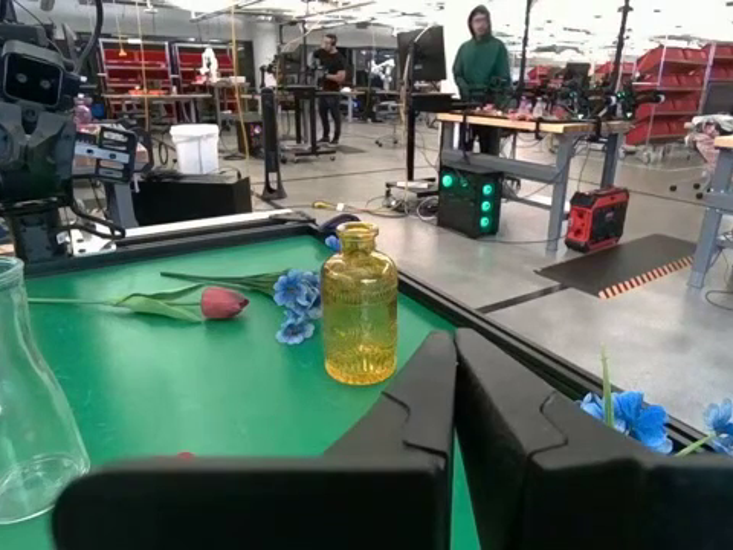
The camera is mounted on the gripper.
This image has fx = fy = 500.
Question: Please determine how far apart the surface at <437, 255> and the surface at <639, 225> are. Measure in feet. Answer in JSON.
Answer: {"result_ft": 6.3}

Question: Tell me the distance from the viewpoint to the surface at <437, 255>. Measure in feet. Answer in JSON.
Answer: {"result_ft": 11.6}

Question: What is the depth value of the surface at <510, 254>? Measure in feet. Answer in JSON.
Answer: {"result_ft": 11.6}

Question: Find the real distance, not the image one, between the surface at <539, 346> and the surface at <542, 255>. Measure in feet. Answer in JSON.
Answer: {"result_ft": 10.6}

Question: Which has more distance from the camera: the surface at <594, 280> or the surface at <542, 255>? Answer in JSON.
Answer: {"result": "surface at <542, 255>"}

